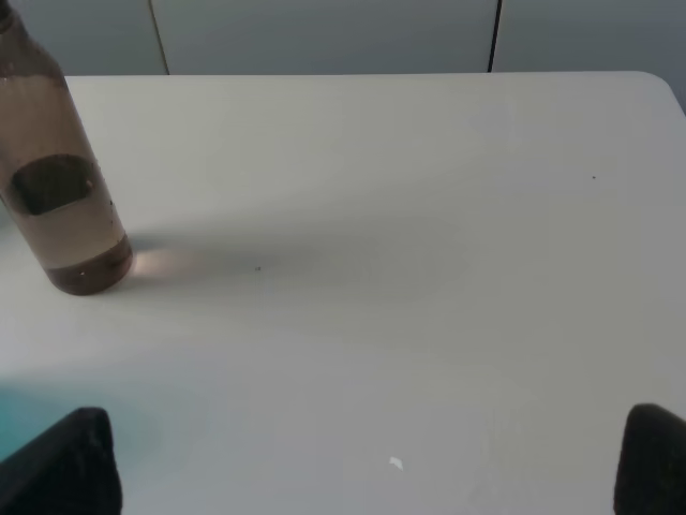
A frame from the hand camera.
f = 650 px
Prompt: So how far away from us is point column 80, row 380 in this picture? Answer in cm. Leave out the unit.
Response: 43.0

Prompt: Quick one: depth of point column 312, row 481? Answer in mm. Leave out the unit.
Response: 384

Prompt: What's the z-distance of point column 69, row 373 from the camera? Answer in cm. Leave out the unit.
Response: 43.4

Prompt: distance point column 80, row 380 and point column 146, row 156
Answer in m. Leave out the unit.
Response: 0.230

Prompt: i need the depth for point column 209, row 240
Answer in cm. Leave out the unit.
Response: 51.4

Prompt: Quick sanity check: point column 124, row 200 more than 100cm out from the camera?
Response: no

